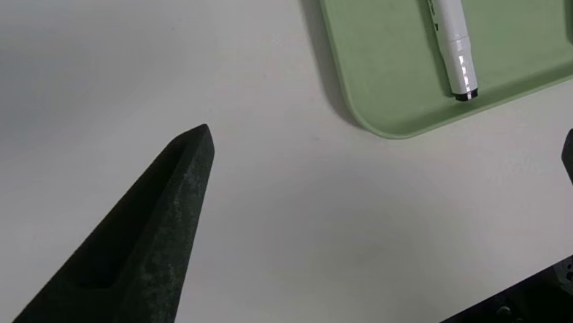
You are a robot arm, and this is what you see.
which nearer the white marker near (437, 3) or the spot at pixel (520, 163): The white marker near (437, 3)
depth at the spot at pixel (372, 226): 283 millimetres
camera range to the spot at pixel (305, 175): 266 millimetres
the white marker near (437, 3) ↔ the spot at pixel (372, 226) distance: 134 millimetres
proximity winner the spot at pixel (250, 245) vs the spot at pixel (33, 17): The spot at pixel (33, 17)
